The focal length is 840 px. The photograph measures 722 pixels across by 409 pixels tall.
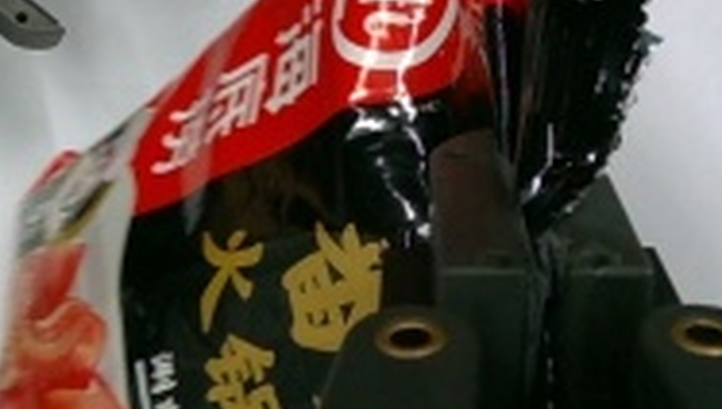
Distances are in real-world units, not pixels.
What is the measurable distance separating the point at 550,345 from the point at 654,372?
0.015 meters

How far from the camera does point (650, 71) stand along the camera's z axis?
0.924 ft

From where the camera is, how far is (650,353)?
2.69 inches

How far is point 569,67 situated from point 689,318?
32mm

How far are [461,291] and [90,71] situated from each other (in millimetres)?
240

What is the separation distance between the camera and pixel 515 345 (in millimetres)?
79

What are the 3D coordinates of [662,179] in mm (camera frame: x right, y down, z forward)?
(98, -8, 266)

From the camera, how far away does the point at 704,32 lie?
11.31 inches

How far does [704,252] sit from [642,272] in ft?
0.642

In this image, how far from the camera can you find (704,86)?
0.913 ft

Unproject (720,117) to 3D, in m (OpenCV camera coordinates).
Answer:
(0.122, -0.029, 0.274)

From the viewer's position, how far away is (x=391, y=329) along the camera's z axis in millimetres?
73

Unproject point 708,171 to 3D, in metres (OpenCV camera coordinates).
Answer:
(0.114, -0.011, 0.266)

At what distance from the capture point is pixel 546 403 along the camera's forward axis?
81mm

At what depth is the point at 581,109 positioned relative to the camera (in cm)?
9.1

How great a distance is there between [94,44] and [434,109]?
20.1cm

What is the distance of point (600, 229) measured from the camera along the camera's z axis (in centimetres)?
8.5
